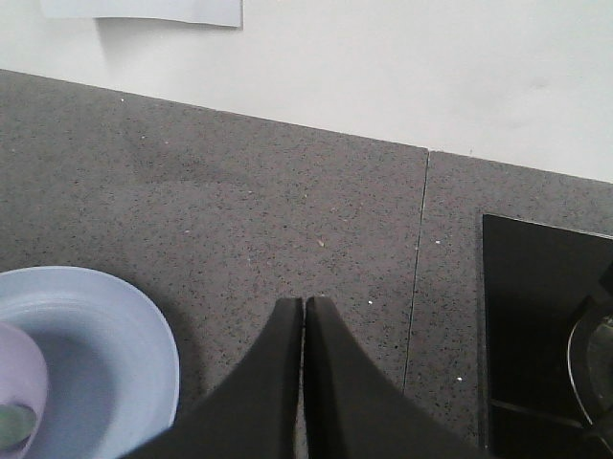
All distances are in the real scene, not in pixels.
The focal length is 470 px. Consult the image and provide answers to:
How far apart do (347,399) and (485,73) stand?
1.642 feet

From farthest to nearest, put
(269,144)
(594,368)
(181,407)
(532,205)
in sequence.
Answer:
(269,144)
(532,205)
(594,368)
(181,407)

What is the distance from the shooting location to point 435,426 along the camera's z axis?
6.6 centimetres

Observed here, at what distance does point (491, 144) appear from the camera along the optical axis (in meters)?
0.557

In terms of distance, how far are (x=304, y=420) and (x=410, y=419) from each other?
4.5 centimetres

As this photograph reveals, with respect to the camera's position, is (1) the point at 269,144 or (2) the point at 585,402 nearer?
(2) the point at 585,402

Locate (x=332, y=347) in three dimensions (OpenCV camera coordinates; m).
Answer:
(0.004, 0.025, 0.090)

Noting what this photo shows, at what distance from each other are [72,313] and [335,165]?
0.305 meters

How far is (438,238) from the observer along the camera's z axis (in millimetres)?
463

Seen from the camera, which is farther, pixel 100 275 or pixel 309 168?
pixel 309 168

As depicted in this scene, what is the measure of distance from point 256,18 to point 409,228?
284 millimetres

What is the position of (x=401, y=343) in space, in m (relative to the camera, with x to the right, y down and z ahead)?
(0.072, 0.099, 0.372)

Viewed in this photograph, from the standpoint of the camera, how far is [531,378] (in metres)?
0.355

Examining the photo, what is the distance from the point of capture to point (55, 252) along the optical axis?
0.417 m

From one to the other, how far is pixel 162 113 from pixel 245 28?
0.504 ft

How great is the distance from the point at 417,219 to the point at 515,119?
0.560 feet

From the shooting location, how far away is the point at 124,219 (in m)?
0.453

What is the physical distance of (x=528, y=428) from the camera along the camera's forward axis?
0.327 metres

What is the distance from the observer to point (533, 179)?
0.545 meters

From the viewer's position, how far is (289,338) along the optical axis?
0.305 ft

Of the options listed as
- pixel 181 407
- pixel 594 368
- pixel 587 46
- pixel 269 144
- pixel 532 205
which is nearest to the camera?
pixel 181 407

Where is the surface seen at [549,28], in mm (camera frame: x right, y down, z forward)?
(231, -184, 461)

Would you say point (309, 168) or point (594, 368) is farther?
point (309, 168)
